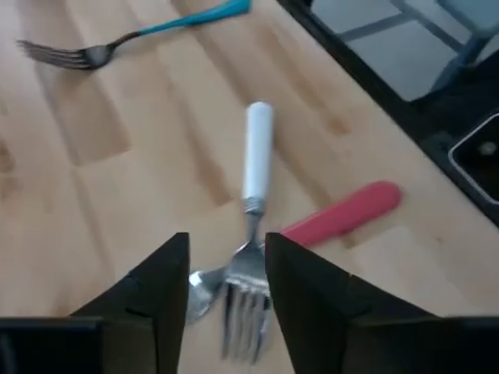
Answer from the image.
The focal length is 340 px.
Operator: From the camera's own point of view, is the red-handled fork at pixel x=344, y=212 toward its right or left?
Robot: right
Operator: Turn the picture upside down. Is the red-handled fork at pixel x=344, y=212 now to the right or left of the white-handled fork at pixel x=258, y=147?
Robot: left
